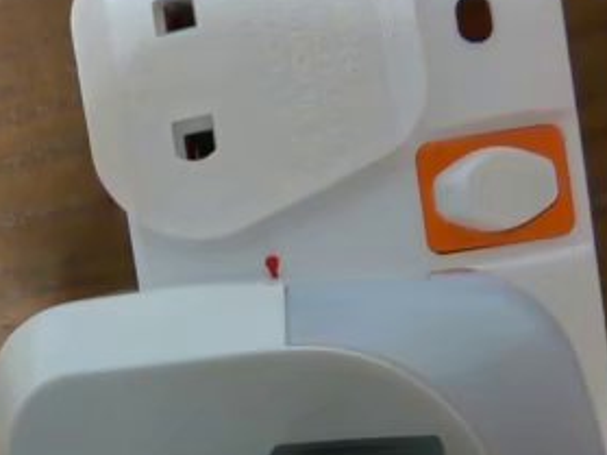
Estimate how far from the lens the surface at <214, 96> is. A rough figure will do.

~0.10 m

Where in the image can you see a socket?

<501, 29>

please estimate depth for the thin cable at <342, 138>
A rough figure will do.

There isn't a thin cable in this view.

What depth does the camera see the orange switch at <497, 190> at? A rough figure will do.

~0.11 m

